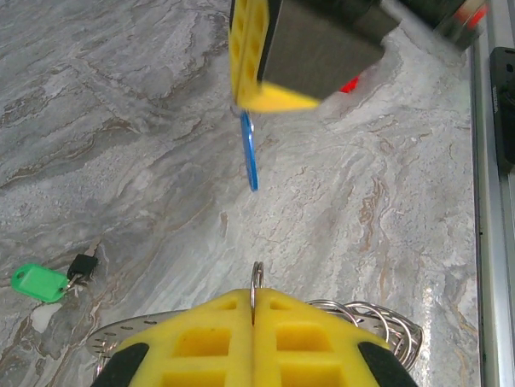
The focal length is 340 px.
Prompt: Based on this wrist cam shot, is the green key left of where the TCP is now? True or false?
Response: true

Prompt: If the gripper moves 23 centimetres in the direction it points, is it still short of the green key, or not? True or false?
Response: false

